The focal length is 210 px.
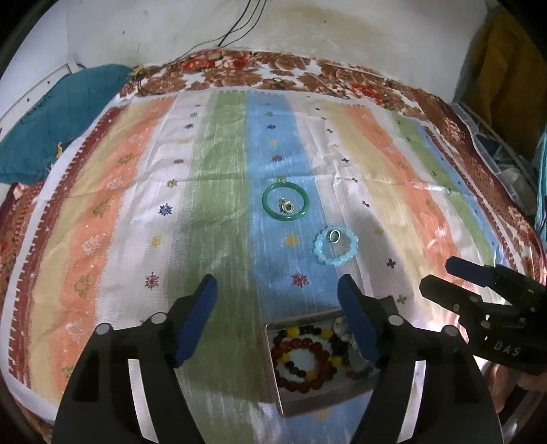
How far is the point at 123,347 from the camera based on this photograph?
56 mm

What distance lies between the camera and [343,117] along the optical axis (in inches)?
21.04

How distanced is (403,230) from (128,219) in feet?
1.51

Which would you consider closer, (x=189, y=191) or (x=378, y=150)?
(x=189, y=191)

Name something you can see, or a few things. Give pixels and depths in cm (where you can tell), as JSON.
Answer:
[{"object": "striped cloth", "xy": [113, 218], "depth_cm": 26.2}, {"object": "green bangle", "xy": [285, 201]}, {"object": "light blue bead bracelet", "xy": [336, 247]}, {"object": "red bead bracelet", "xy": [301, 363]}, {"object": "white wall", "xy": [239, 27]}, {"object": "teal pillow", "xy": [51, 126]}]

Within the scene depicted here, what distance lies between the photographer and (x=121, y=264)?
227mm

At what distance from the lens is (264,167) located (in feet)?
1.21

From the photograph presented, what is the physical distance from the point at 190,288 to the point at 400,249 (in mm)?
323

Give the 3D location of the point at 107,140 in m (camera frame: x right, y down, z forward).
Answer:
(-0.432, -0.216, 0.372)

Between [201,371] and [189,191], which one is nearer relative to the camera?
[201,371]

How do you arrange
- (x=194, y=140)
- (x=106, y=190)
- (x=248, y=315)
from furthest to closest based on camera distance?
(x=194, y=140), (x=106, y=190), (x=248, y=315)

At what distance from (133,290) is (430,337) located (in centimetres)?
28.9

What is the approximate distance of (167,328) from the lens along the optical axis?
69 mm

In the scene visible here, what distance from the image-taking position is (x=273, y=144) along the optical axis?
0.41 meters

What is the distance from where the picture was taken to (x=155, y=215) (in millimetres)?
280

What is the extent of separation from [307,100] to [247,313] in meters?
0.60

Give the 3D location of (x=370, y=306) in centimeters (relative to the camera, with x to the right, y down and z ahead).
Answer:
(4.3, 3.7, 8.4)

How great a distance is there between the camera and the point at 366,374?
0.19 metres
